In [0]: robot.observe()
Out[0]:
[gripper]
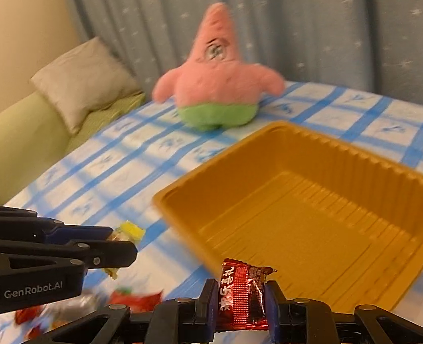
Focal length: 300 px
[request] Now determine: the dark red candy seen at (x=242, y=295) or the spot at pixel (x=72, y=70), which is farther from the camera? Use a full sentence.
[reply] Comparing the spot at pixel (x=72, y=70) and the dark red candy seen at (x=242, y=295), the more distant object is the spot at pixel (x=72, y=70).
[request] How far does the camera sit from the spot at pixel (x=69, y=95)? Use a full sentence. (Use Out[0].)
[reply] Looking through the camera, the spot at pixel (x=69, y=95) is about 128.4 cm away.
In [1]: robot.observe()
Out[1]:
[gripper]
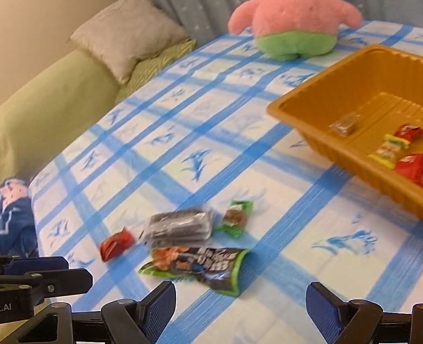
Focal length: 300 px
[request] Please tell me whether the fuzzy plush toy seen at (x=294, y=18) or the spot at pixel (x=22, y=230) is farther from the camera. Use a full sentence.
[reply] Of the two, the fuzzy plush toy seen at (x=294, y=18) and the spot at pixel (x=22, y=230), the farther is the spot at pixel (x=22, y=230).
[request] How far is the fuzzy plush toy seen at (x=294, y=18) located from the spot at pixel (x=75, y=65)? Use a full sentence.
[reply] The spot at pixel (x=75, y=65) lies at a distance from the fuzzy plush toy seen at (x=294, y=18) of about 120.5 cm.
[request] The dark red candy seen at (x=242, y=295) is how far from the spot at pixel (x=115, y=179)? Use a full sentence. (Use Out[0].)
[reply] The distance of the spot at pixel (x=115, y=179) from the dark red candy seen at (x=242, y=295) is about 47.5 cm.
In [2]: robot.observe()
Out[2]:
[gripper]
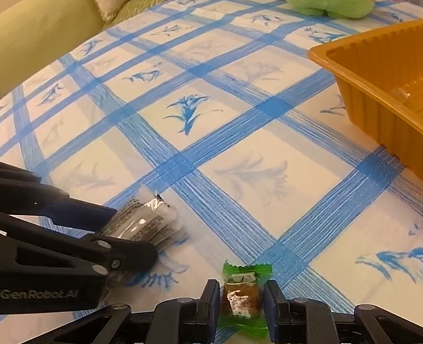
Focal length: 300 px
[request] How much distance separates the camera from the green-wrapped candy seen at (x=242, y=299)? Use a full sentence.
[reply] Relative to the camera, the green-wrapped candy seen at (x=242, y=299) sits at a depth of 13.0 cm.
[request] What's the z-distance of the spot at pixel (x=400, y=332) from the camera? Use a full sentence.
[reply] Along the camera's viewing axis, the spot at pixel (x=400, y=332) is 6.3 cm out.
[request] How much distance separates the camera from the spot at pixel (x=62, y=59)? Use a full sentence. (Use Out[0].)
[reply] The spot at pixel (x=62, y=59) lies at roughly 133.2 cm from the camera.
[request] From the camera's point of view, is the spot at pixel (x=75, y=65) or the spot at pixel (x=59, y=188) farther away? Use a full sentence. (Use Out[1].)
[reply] Between the spot at pixel (x=59, y=188) and the spot at pixel (x=75, y=65), the object deeper in the scene is the spot at pixel (x=75, y=65).
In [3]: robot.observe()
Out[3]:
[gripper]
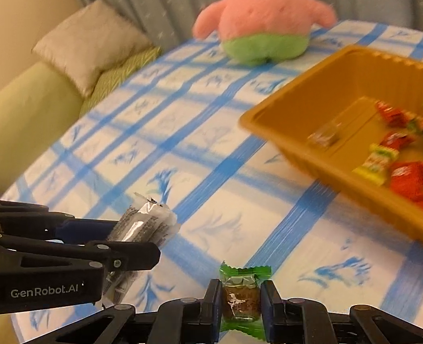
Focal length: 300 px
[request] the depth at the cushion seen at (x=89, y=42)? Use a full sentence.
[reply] The z-distance from the camera to the cushion seen at (x=89, y=42) is 121.3 cm.
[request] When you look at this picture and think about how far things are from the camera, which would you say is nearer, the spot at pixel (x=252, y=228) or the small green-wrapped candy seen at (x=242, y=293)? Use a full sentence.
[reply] Between the spot at pixel (x=252, y=228) and the small green-wrapped candy seen at (x=242, y=293), the one more in the foreground is the small green-wrapped candy seen at (x=242, y=293).
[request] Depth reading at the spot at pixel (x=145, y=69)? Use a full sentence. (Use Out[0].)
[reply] The distance from the camera to the spot at pixel (x=145, y=69) comes out to 137.5 cm.
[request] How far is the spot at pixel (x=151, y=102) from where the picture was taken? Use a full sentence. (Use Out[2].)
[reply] The spot at pixel (x=151, y=102) appears at a camera distance of 32.5 cm.
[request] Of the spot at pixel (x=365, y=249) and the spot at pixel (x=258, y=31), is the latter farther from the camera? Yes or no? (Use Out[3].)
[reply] yes
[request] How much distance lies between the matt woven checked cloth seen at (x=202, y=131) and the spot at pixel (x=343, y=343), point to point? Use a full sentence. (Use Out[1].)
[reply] The matt woven checked cloth seen at (x=202, y=131) and the spot at pixel (x=343, y=343) are 42.8 cm apart.
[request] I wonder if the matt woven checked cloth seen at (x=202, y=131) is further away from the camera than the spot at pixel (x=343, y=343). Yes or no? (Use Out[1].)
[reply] yes
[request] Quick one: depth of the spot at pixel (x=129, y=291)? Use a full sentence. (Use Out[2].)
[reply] Relative to the camera, the spot at pixel (x=129, y=291) sits at a depth of 18.1 cm.
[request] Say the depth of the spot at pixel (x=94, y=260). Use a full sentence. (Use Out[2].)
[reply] The spot at pixel (x=94, y=260) lies at roughly 12.7 cm from the camera.
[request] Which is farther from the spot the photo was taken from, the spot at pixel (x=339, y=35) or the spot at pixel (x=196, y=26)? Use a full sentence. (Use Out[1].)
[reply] Depth comparison of the spot at pixel (x=339, y=35) and the spot at pixel (x=196, y=26): the farther is the spot at pixel (x=196, y=26).
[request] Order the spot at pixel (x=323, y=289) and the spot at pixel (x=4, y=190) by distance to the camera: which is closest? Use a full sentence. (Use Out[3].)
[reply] For the spot at pixel (x=323, y=289) versus the spot at pixel (x=4, y=190), closer to the camera is the spot at pixel (x=323, y=289).
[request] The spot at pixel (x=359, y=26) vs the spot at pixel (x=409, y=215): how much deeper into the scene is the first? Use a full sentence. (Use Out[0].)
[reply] Taking the spot at pixel (x=409, y=215) as the reference, the spot at pixel (x=359, y=26) is farther away by 28.2 cm.
